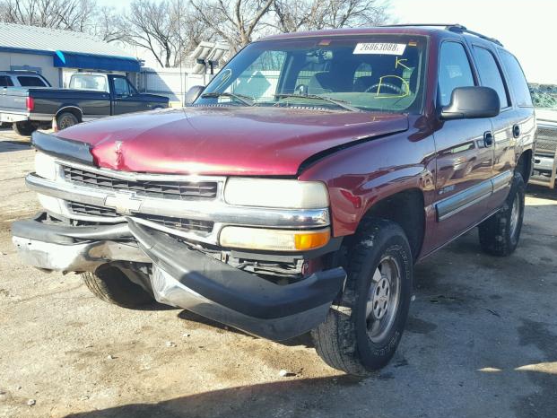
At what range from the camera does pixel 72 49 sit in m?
32.5

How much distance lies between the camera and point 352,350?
3046mm

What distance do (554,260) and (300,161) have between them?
4.28 meters

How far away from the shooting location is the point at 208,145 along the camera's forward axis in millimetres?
2760

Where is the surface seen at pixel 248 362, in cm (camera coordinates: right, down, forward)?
(-17, 89, 344)

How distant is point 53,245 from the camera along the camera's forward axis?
3.04 m

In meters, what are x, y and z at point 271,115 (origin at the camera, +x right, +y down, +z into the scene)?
(-0.04, -0.54, 3.41)

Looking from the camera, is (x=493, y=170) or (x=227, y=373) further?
(x=493, y=170)

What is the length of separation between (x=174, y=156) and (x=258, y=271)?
2.15ft

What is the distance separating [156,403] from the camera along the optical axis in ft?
9.84

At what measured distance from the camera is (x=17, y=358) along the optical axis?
3406mm

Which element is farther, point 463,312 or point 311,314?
point 463,312

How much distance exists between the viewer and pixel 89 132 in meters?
3.18

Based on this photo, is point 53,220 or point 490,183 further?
point 490,183

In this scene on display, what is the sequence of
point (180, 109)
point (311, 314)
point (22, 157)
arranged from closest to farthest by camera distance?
1. point (311, 314)
2. point (180, 109)
3. point (22, 157)

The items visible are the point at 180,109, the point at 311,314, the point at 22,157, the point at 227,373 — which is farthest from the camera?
the point at 22,157

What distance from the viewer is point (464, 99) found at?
12.1 ft

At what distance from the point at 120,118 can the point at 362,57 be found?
1.67m

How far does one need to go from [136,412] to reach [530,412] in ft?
6.51

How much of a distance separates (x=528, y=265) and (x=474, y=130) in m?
2.07

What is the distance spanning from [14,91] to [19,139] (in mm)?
1512

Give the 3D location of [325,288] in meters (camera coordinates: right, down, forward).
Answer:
(0.21, 0.35, 2.64)

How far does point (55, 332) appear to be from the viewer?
149 inches
